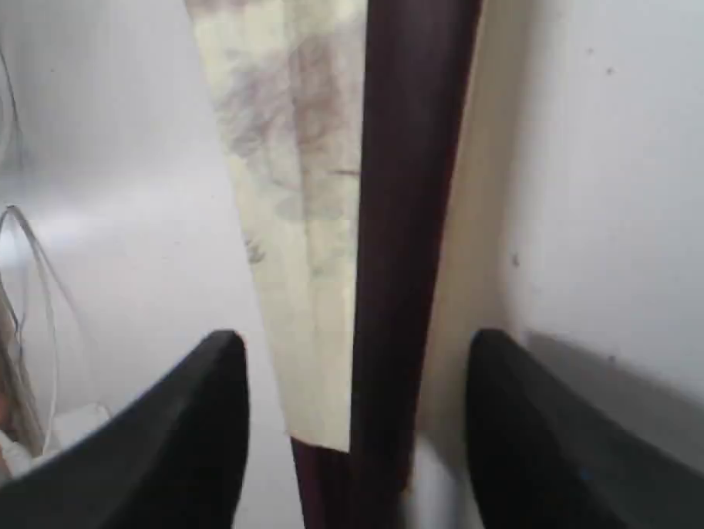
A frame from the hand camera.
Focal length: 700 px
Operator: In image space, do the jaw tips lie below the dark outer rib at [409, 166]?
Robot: yes
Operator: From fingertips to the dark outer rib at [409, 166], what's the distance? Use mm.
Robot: 39 mm
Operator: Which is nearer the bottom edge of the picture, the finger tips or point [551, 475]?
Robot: point [551, 475]
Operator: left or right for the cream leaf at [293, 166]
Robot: left
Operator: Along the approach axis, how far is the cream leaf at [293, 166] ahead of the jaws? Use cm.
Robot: 2.6 cm
